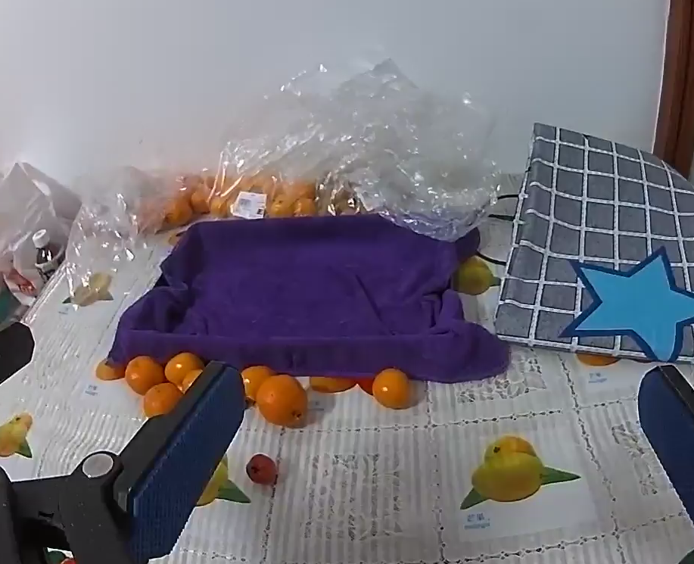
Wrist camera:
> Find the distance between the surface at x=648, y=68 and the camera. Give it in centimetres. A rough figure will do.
55 centimetres
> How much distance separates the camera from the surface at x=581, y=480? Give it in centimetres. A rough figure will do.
29 centimetres
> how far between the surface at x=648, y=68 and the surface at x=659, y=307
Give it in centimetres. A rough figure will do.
43 centimetres
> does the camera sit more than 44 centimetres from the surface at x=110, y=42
yep
